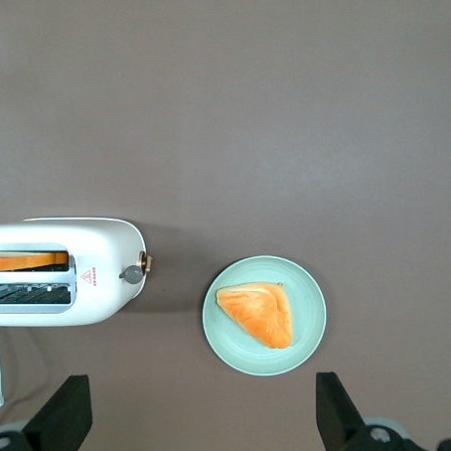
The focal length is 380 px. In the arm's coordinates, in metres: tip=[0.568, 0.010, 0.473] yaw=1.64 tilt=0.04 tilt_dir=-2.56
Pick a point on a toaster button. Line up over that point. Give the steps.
Toaster button: pixel (134, 276)
Going straight down, the gripper lands at: (232, 244)
Gap right in the image ≈ -0.125 m
Gap up in the image ≈ -0.023 m
Image right, in the arm's axes = (cos(yaw), sin(yaw)) = (cos(1.64), sin(1.64)) = (-0.069, 0.998)
Image up, in the arm's axes = (-sin(yaw), cos(yaw)) = (-0.998, -0.069)
Move = gap right × image right + gap up × image up = -0.125 × (-0.069, 0.998) + (-0.023) × (-0.998, -0.069) = (0.032, -0.123) m
New position = tip + move = (0.568, 0.010) + (0.032, -0.123) = (0.600, -0.113) m
Length of the move = √(0.032² + (-0.123)²) = 0.127 m
Lined up already (within 0.02 m)? 0.127 ≥ 0.02, so no
